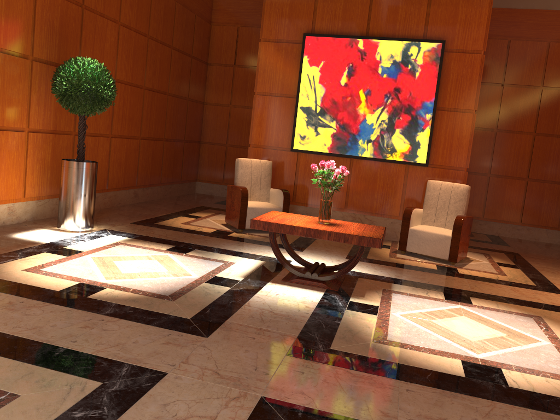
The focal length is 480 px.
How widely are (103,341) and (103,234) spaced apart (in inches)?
112

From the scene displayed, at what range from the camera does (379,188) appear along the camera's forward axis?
704cm

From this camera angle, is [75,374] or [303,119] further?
[303,119]

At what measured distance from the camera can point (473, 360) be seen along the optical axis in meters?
3.08

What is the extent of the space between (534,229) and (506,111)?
216 cm

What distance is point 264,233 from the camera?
21.6 feet

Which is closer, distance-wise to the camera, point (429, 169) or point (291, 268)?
point (291, 268)

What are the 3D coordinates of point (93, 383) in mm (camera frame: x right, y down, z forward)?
(-892, 924, 2320)

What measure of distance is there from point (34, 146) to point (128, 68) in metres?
2.17

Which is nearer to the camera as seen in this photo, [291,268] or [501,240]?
[291,268]

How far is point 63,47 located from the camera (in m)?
5.86

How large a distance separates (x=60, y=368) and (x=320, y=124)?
534 centimetres

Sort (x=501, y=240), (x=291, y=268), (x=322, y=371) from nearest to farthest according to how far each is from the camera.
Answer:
1. (x=322, y=371)
2. (x=291, y=268)
3. (x=501, y=240)

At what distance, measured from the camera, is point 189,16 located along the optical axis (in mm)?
8861

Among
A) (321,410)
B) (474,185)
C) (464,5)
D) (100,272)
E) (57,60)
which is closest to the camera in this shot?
(321,410)

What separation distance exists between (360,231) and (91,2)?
463 centimetres

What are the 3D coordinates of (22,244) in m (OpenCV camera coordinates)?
(-2.49, 0.52, 4.68)

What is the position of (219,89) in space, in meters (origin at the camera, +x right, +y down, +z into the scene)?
(-1.24, -2.06, 9.87)

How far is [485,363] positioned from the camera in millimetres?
3058

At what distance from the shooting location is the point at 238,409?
7.32 feet

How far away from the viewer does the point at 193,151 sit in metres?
9.80

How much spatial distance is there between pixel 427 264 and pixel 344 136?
2.28 m

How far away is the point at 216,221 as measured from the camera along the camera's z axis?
711 cm
